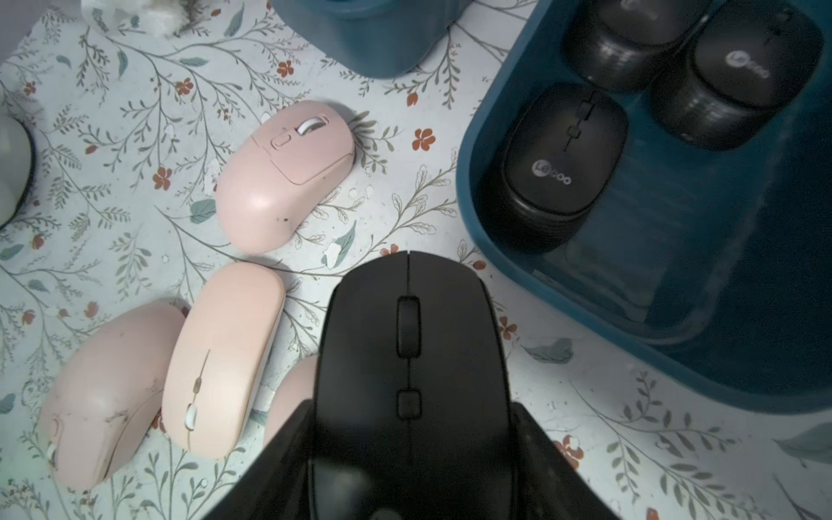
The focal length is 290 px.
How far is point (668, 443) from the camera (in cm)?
15.6
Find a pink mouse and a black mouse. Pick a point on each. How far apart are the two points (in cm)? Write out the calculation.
Pink mouse: pixel (290, 163), depth ≈ 17.9 cm
Black mouse: pixel (411, 456), depth ≈ 7.3 cm
Gap in the image plane ≈ 12.5 cm
Depth gap = 17.9 − 7.3 = 10.6 cm
Distance = √(gap in the image plane² + depth gap²) = √(12.5² + 10.6²) = 16.4 cm
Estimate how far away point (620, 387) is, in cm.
16.3
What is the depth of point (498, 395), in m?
0.08
